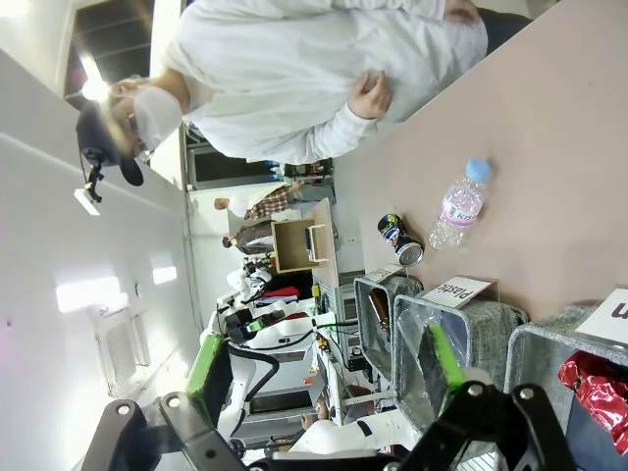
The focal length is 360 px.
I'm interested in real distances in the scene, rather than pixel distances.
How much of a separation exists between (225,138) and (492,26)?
0.61m

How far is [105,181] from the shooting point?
2.72m

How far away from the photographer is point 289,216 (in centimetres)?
400.5

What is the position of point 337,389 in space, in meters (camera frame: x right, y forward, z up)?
(0.134, 2.019, -0.881)

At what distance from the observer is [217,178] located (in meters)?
5.03

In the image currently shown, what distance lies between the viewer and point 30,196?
1677 mm

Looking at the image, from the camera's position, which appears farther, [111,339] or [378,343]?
[111,339]

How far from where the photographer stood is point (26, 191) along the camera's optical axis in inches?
63.97

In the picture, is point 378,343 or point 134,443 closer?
point 134,443

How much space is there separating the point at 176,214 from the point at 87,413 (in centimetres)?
316.8

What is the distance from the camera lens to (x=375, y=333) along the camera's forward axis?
0.97 m

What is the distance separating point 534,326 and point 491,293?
0.19 m

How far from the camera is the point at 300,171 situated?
4316 mm

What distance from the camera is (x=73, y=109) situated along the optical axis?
2.19 m

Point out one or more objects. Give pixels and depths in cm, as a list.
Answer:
- red can (598, 386): 23.2 cm

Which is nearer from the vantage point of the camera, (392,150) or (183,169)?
(392,150)

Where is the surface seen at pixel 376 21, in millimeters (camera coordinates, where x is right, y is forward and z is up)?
(108, 536, 388)

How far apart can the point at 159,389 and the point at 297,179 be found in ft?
9.36
